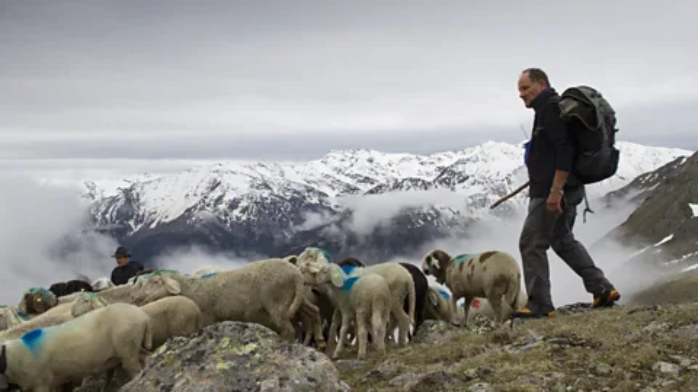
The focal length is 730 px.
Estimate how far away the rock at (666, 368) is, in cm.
788.5
